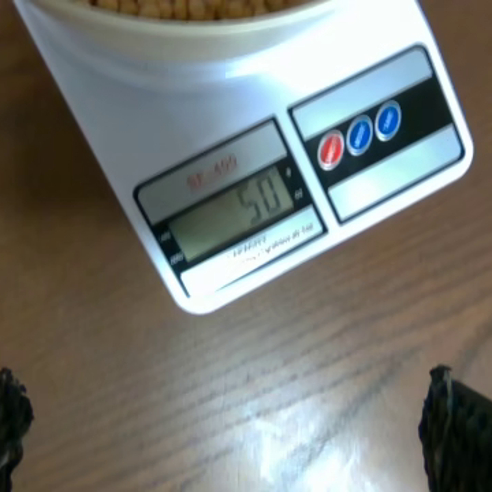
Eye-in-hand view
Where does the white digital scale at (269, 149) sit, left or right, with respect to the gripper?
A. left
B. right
B

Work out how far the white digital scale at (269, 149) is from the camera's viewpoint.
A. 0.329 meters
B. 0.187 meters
B

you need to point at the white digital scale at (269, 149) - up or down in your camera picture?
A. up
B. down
A

